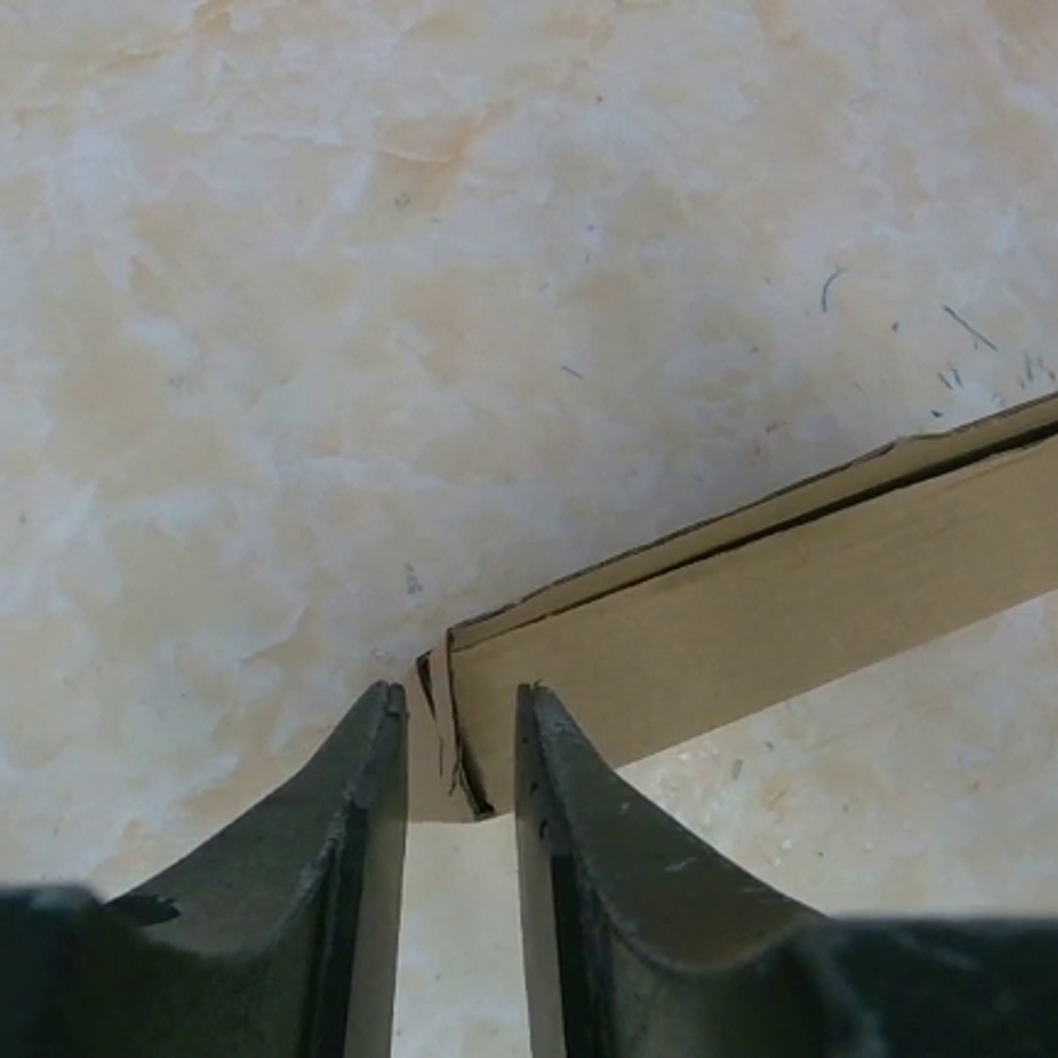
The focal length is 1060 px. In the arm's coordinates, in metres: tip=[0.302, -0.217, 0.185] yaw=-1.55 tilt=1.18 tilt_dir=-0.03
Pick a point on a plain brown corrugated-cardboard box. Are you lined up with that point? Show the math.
Plain brown corrugated-cardboard box: at (912, 541)
Spot straight below the gripper: (434, 752)
Error right in the image ~ 0.093 m
Error up in the image ~ 0.042 m
Image right, in the arm's axes = (cos(yaw), sin(yaw)) = (cos(-1.55), sin(-1.55)) = (0.021, -1.000)
Image up, in the arm's axes = (-sin(yaw), cos(yaw)) = (1.000, 0.021)
Move = error right * image right + error up * image up = 0.093 * (0.021, -1.000) + 0.042 * (1.000, 0.021) = (0.044, -0.092) m
Goal = tip + move = (0.302, -0.217) + (0.044, -0.092) = (0.346, -0.309) m
Distance to move = sqrt(0.044**2 + (-0.092)**2) = 0.102 m
Lined up (within 0.02 m)? 0.102 >= 0.02, so no
